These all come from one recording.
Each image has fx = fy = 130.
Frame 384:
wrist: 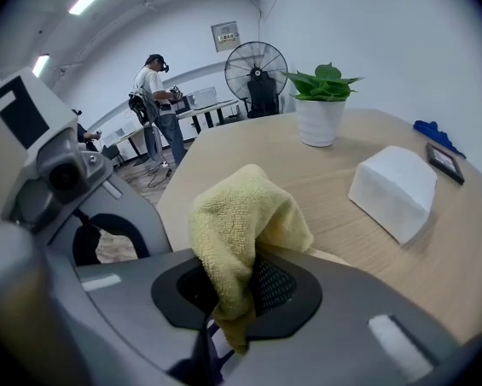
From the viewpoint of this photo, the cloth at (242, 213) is 0.08 meters away.
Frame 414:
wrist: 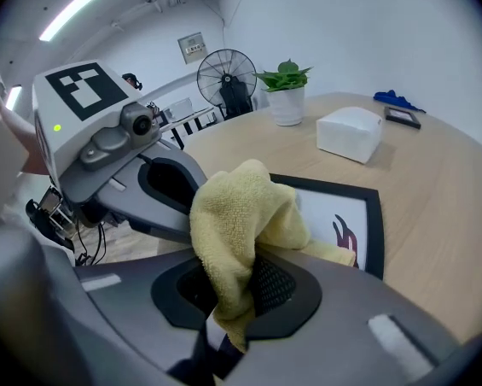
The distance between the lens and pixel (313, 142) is 0.23 meters.
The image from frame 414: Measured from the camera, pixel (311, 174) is 0.17 meters away.
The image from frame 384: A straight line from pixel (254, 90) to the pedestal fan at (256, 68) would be 0.35 meters long.
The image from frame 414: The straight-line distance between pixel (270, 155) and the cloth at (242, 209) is 0.18 meters.
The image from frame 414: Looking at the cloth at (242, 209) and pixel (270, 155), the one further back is pixel (270, 155).
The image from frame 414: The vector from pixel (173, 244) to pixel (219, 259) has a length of 0.11 meters.
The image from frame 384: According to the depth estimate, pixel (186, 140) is 2.70 meters from the camera.
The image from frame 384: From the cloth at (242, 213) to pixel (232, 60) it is 2.40 meters.
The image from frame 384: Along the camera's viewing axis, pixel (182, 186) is 0.24 meters out.
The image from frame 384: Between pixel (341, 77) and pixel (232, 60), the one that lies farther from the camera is pixel (232, 60).
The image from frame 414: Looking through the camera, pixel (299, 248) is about 0.11 meters away.
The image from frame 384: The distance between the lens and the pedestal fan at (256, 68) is 1.40 meters.
